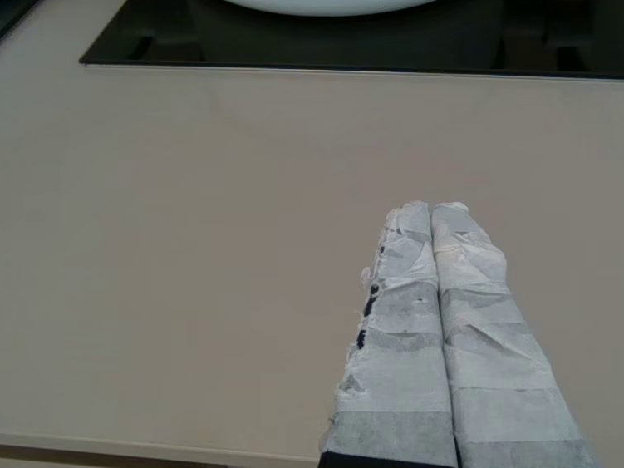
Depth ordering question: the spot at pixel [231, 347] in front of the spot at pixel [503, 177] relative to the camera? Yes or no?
yes
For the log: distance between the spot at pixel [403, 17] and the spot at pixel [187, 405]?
~34.3 centimeters
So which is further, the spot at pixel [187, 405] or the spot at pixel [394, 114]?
the spot at pixel [394, 114]
